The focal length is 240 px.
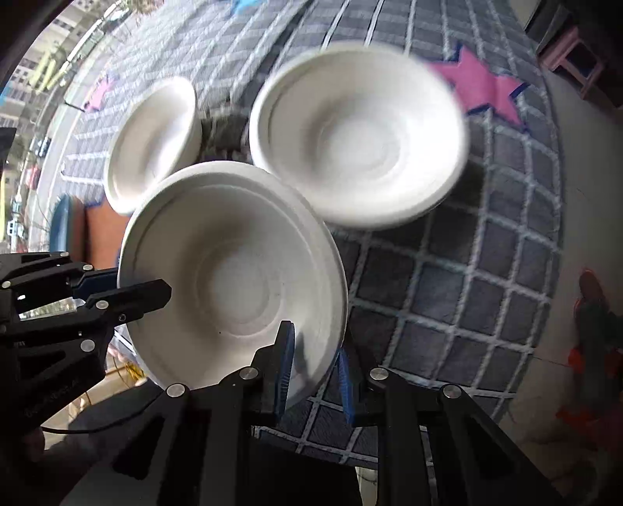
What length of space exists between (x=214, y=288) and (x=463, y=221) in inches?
7.04

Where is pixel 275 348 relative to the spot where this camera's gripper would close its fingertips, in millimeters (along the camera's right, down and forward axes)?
(-17, -2, -36)

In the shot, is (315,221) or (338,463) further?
(338,463)

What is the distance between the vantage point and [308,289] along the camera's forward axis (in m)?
0.120

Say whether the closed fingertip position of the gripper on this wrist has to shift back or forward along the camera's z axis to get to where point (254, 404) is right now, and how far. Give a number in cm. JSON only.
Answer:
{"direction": "back", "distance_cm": 6.5}

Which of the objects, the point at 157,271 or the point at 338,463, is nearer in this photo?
the point at 157,271

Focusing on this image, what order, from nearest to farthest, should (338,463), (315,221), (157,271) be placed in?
(315,221)
(157,271)
(338,463)

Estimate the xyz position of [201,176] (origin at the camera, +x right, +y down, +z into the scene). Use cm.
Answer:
(-5.2, -4.1, 9.7)

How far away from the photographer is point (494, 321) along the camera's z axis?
0.143 metres

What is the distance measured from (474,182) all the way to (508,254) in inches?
2.42

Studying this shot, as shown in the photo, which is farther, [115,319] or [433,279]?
[433,279]

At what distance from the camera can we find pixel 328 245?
9.1cm

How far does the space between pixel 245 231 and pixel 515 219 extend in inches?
7.81

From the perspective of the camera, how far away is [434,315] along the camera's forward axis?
0.155m

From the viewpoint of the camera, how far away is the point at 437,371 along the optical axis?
15.4 centimetres

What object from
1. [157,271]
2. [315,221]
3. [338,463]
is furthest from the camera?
[338,463]

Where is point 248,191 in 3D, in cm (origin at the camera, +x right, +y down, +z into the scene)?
(-3.0, -3.5, 10.6)

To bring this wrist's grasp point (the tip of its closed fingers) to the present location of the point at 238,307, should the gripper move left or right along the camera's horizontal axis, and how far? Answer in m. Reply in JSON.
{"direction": "left", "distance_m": 0.048}

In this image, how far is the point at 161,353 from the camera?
115 millimetres

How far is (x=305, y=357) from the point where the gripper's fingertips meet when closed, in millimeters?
25

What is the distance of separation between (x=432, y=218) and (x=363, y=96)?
106 mm

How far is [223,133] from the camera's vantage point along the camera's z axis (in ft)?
0.599

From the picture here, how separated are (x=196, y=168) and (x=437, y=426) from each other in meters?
0.139

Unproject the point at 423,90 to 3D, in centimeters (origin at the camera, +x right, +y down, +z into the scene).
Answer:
(7.1, -11.5, 11.4)

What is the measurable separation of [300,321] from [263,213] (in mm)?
59

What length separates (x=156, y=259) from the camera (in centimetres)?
12.5

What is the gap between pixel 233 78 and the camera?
183mm
